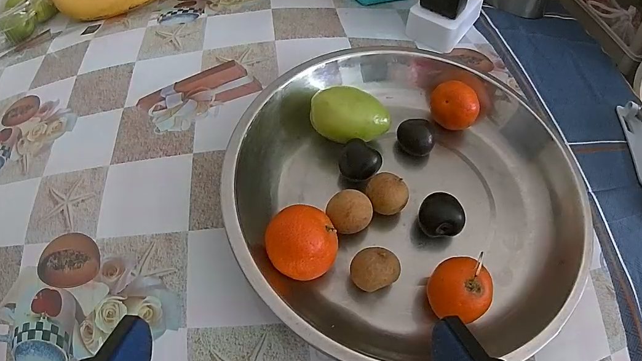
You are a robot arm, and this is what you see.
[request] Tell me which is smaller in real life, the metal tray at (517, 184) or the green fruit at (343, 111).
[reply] the green fruit
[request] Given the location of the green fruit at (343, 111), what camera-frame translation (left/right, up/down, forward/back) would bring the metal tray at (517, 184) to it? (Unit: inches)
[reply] left: 5.1 inches, up: 1.7 inches, back: 0.1 inches
